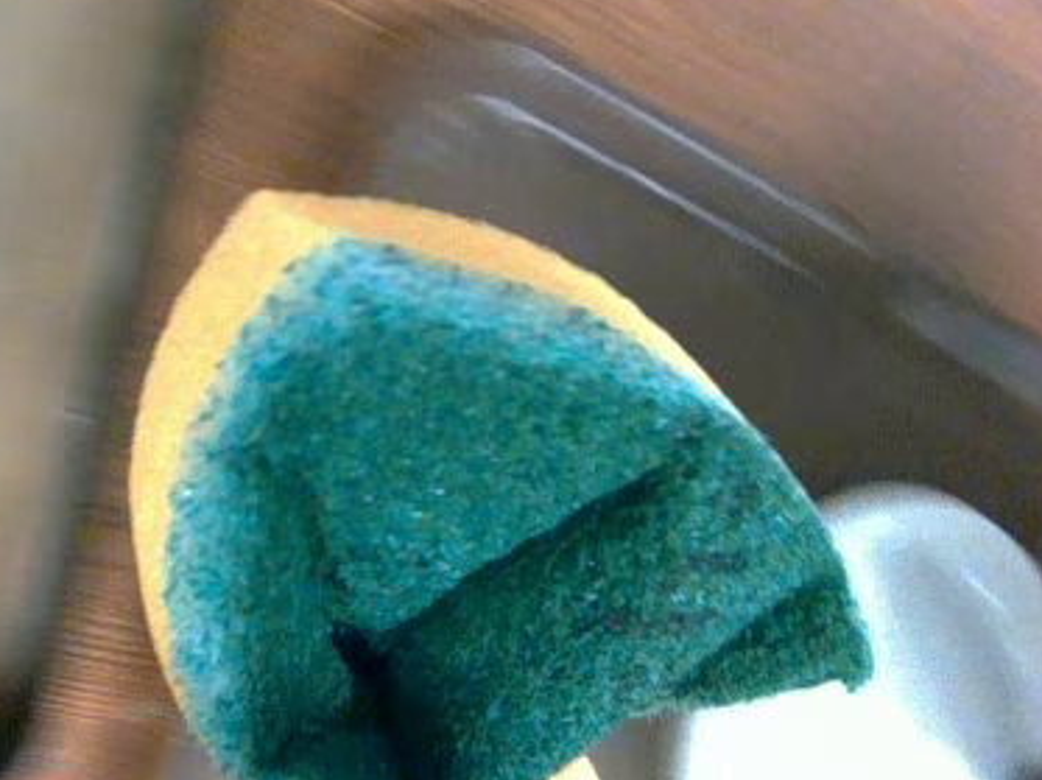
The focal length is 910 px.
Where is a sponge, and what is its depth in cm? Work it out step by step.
Location: (487, 554)
Endpoints: (153, 637), (698, 369)
Size in pixels = √((698 − 153)² + (637 − 369)²) = 607 px
True size ≈ 4.7 cm
Depth = focal length × true size / size in pixels = 910 × 4.7 / 607 = 7.0 cm
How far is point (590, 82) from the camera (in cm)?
27.5
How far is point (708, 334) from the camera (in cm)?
30.2
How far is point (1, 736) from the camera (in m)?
0.211
